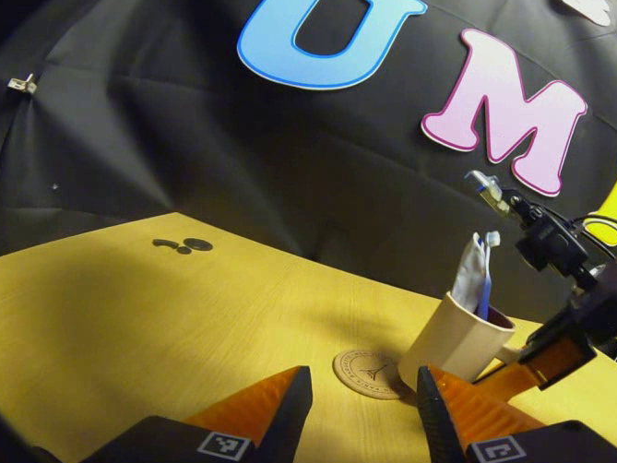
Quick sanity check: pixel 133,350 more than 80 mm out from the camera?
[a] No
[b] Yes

[b]

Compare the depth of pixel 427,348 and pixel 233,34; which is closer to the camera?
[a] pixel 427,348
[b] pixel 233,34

[a]

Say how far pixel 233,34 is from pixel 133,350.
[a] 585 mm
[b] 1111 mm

[a]

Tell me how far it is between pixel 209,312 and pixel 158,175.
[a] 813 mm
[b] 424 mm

[b]

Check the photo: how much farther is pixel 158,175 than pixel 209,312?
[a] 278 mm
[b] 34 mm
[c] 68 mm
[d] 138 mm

[a]

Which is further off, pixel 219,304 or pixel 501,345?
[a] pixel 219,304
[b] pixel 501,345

[a]

